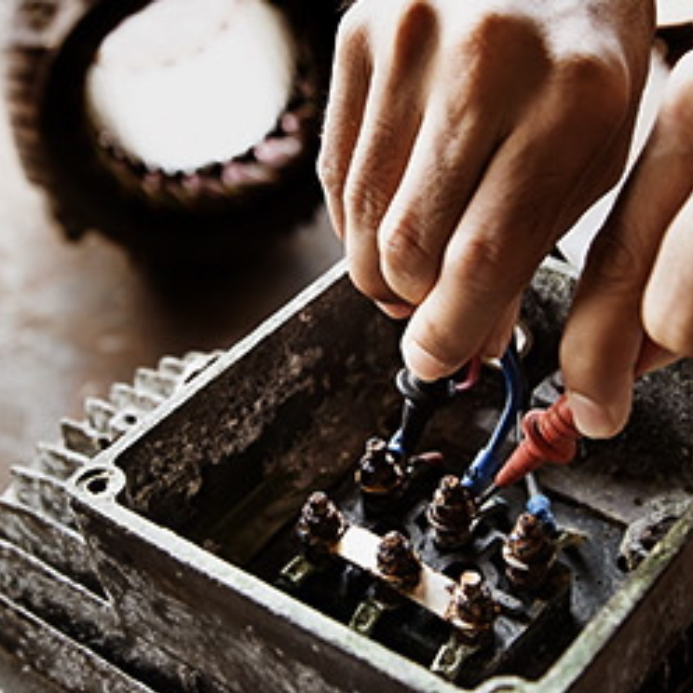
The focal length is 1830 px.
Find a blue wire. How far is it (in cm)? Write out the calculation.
Location: (501, 428)
Edges: (476, 493), (512, 342)
Apparent span = √((512 - 476)² + (493 - 342)²) = 155 px
Actual span ≈ 3.6 cm
Depth = focal length · actual span / apparent span = 1830 · 3.6 / 155 = 42.5 cm
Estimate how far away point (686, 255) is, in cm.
32.5
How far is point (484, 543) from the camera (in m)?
0.422
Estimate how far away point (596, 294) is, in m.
0.343
